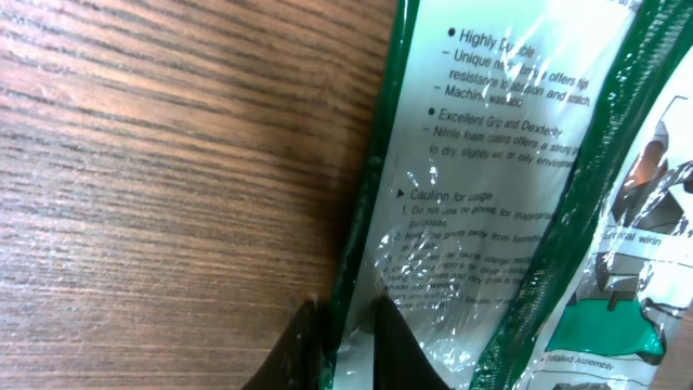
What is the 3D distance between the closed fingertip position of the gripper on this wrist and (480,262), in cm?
4.1

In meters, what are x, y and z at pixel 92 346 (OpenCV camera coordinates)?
(-0.060, 0.035, 0.081)

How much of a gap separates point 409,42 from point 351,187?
35 mm

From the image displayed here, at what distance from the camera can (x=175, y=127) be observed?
0.229 feet

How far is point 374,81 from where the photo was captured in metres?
0.078

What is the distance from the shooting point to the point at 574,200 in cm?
9.7

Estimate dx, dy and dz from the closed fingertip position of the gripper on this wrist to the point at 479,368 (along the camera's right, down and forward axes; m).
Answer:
(0.043, 0.021, 0.016)

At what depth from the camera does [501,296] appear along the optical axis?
0.339 ft

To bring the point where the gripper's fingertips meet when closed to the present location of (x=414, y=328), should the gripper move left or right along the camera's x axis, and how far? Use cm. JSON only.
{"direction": "right", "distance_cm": 2.0}

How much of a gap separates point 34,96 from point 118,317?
0.050m

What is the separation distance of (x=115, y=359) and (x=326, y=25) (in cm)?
9.1

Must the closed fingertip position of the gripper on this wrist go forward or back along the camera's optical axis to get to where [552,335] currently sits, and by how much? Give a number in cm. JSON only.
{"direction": "forward", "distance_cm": 1.9}

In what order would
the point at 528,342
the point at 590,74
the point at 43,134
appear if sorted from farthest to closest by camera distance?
the point at 528,342, the point at 590,74, the point at 43,134

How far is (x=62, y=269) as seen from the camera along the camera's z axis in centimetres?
7.3

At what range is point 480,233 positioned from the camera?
93 millimetres

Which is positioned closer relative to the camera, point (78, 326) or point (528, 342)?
point (78, 326)

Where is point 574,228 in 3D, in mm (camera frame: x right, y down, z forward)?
(65, 9, 100)

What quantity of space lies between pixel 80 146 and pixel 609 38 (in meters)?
0.116

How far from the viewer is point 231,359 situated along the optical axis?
0.094 metres

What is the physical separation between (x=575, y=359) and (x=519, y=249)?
0.187ft

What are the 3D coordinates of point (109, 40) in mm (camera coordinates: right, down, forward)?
(-42, -28, 62)

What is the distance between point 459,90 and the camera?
3.11 inches

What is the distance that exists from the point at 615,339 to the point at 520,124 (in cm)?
9.3

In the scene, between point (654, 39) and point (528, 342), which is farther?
point (528, 342)

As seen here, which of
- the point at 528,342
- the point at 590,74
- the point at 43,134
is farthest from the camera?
the point at 528,342

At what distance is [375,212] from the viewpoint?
8.6cm

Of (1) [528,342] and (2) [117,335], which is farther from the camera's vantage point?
(1) [528,342]
